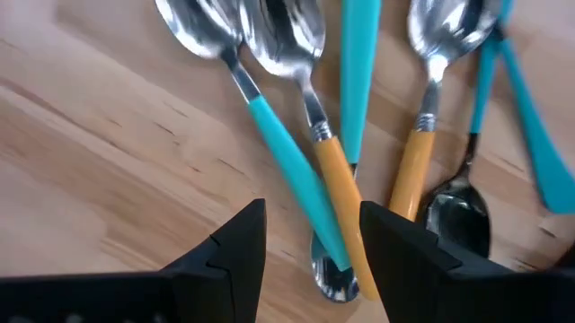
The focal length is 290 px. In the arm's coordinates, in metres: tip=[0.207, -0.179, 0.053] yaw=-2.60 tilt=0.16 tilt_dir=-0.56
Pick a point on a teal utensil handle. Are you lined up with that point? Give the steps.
Teal utensil handle: pixel (354, 28)
Where the gripper would land: (319, 178)
Gap right in the picture ≈ 0.014 m
Gap up in the picture ≈ 0.073 m
Picture right, in the arm's axes = (cos(yaw), sin(yaw)) = (cos(-2.60), sin(-2.60)) = (-0.857, -0.516)
Picture up, in the arm's axes = (-sin(yaw), cos(yaw)) = (0.516, -0.857)
Move = gap right × picture right + gap up × picture up = 0.014 × (-0.857, -0.516) + 0.073 × (0.516, -0.857) = (0.026, -0.070) m
New position = tip + move = (0.207, -0.179) + (0.026, -0.070) = (0.233, -0.249) m
Distance to move = √(0.026² + (-0.070)²) = 0.075 m
Lined up (within 0.02 m)? 0.075 ≥ 0.02, so no
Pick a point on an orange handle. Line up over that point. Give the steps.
Orange handle: pixel (342, 187)
Where the gripper would land: (319, 178)
Gap right in the picture ≈ 0.011 m
Gap up in the picture ≈ -0.002 m
Picture right, in the arm's axes = (cos(yaw), sin(yaw)) = (cos(-2.60), sin(-2.60)) = (-0.857, -0.516)
Picture up, in the arm's axes = (-sin(yaw), cos(yaw)) = (0.516, -0.857)
Move = gap right × picture right + gap up × picture up = 0.011 × (-0.857, -0.516) + (-0.002) × (0.516, -0.857) = (-0.010, -0.004) m
New position = tip + move = (0.207, -0.179) + (-0.010, -0.004) = (0.197, -0.183) m
Distance to move = √((-0.010)² + (-0.004)²) = 0.011 m
Already lined up (within 0.02 m)? 0.011 < 0.02, so yes
